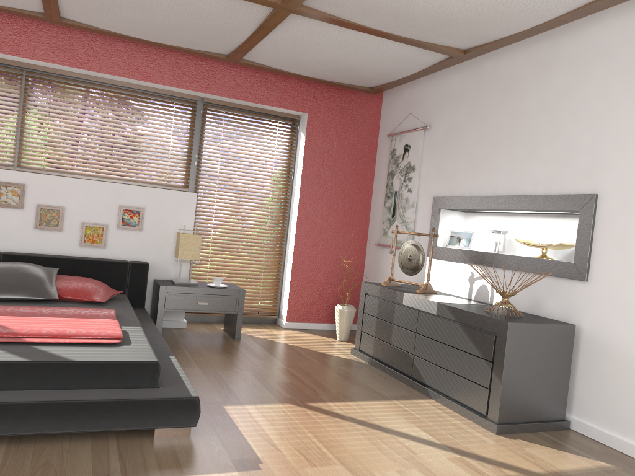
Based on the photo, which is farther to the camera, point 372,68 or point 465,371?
point 372,68

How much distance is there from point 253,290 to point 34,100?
256cm

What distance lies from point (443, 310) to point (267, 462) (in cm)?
163

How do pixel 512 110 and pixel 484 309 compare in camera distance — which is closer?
pixel 484 309

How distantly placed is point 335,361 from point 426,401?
0.96 meters

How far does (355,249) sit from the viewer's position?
5615 mm

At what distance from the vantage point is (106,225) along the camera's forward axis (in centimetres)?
456

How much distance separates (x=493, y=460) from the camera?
2.59 m

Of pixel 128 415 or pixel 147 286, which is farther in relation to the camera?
pixel 147 286

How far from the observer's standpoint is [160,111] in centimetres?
502

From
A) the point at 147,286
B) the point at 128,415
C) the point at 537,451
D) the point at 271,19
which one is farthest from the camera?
the point at 147,286

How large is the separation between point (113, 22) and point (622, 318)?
12.7 ft

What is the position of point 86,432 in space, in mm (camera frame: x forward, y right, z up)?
(2417, -1015, -857)

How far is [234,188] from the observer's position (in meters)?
5.28

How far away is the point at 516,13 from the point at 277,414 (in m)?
2.60

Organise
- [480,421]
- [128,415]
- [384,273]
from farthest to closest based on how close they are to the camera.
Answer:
[384,273] > [480,421] > [128,415]

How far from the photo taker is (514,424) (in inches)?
118

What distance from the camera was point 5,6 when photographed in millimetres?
4029

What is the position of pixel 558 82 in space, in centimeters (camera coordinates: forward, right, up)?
(353, 155, 100)

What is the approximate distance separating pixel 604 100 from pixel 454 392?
1.93 metres

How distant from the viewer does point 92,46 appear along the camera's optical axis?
455cm

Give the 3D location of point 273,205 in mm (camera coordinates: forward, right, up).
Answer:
(5422, -431, 321)

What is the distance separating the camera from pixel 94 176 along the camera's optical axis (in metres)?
4.80
